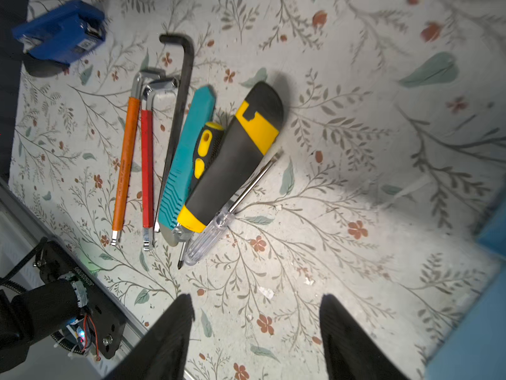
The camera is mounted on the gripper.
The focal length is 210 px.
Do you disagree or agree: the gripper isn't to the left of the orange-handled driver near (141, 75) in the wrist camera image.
agree

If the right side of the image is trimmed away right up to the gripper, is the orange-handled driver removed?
no

